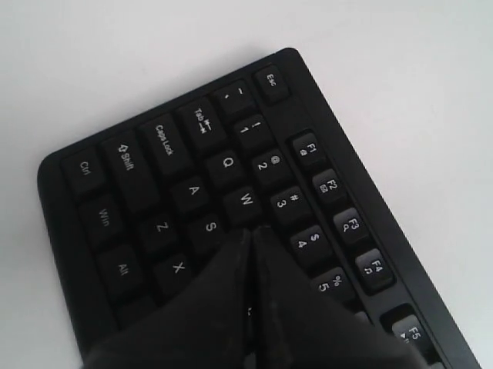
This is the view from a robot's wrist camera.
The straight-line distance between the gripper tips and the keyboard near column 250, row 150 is 67 millimetres.
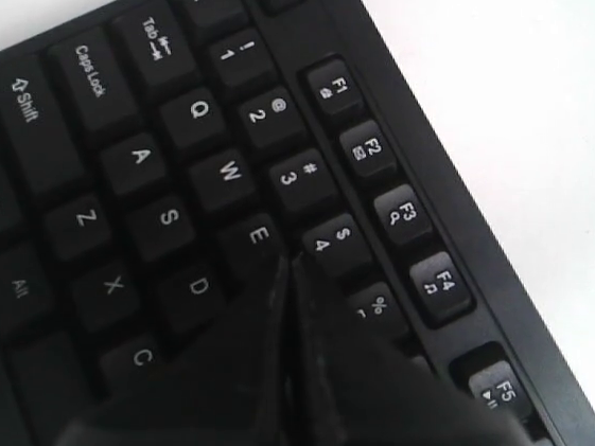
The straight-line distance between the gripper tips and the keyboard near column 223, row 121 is 54 millimetres.
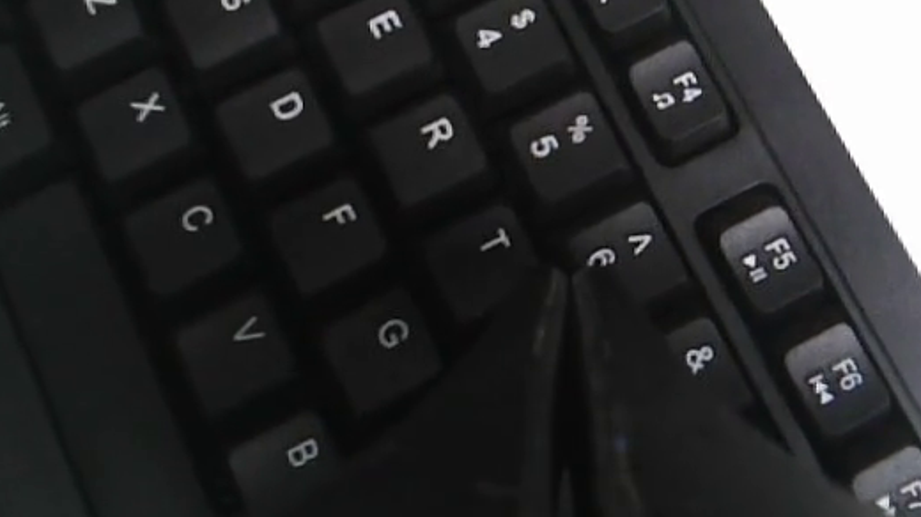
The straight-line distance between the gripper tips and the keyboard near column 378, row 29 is 59 millimetres.
